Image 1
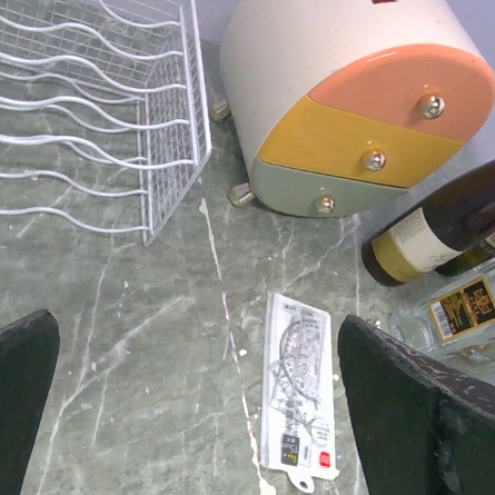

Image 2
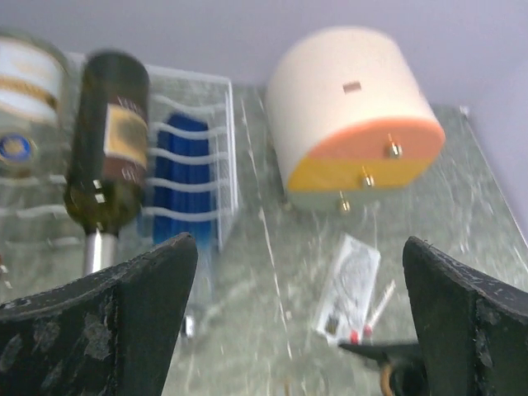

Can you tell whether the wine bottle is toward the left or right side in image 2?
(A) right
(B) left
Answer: (B)
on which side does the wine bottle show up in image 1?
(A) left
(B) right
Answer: (B)
